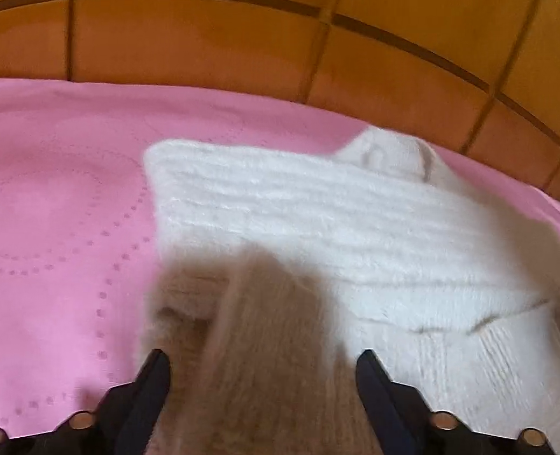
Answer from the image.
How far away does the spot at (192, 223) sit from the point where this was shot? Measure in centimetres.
The spot at (192, 223) is at a depth of 16.6 cm.

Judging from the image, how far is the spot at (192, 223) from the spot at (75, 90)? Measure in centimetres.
As the crow flies, the spot at (192, 223) to the spot at (75, 90) is 34.0 cm.

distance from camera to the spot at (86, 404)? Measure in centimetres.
Measured from the camera, the spot at (86, 404) is 9.9 cm away.

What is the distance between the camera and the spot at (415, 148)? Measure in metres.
Seen from the camera, the spot at (415, 148) lies at a depth of 0.326 m.

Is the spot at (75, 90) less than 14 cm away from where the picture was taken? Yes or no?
no

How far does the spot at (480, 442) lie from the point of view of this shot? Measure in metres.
Relative to the camera, the spot at (480, 442) sits at a depth of 0.057 m.

